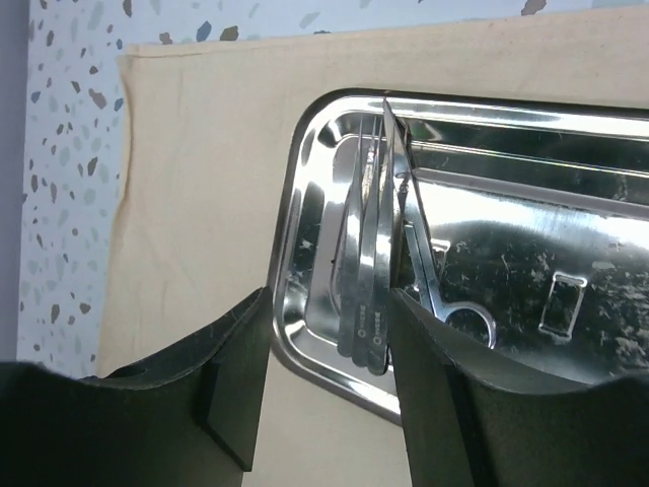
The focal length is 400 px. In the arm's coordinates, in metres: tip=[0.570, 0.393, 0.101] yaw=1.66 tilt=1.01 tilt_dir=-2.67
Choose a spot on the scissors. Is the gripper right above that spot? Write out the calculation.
Scissors: at (416, 227)
Spot straight below the gripper: (404, 286)
Gap right in the picture ~ 0.008 m
Gap up in the picture ~ 0.031 m
Picture right, in the arm's axes = (cos(yaw), sin(yaw)) = (cos(1.66), sin(1.66)) = (-0.089, 0.996)
Picture up, in the arm's axes = (-sin(yaw), cos(yaw)) = (-0.996, -0.089)
Move = gap right * picture right + gap up * picture up = 0.008 * (-0.089, 0.996) + 0.031 * (-0.996, -0.089) = (-0.032, 0.005) m
Goal = tip + move = (0.570, 0.393) + (-0.032, 0.005) = (0.538, 0.398) m
Length of the move = sqrt((-0.032)**2 + 0.005**2) = 0.032 m
Lined up (within 0.02 m)? 0.032 >= 0.02, so no
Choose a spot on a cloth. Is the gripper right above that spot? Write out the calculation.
Cloth: at (215, 109)
Spot straight below the gripper: (404, 286)
Gap right in the picture ~ -0.139 m
Gap up in the picture ~ 0.122 m
Picture right, in the arm's axes = (cos(yaw), sin(yaw)) = (cos(1.66), sin(1.66)) = (-0.089, 0.996)
Picture up, in the arm's axes = (-sin(yaw), cos(yaw)) = (-0.996, -0.089)
Move = gap right * picture right + gap up * picture up = -0.139 * (-0.089, 0.996) + 0.122 * (-0.996, -0.089) = (-0.109, -0.149) m
Goal = tip + move = (0.570, 0.393) + (-0.109, -0.149) = (0.461, 0.244) m
Length of the move = sqrt((-0.109)**2 + (-0.149)**2) = 0.185 m
Lined up (within 0.02 m)? 0.185 >= 0.02, so no
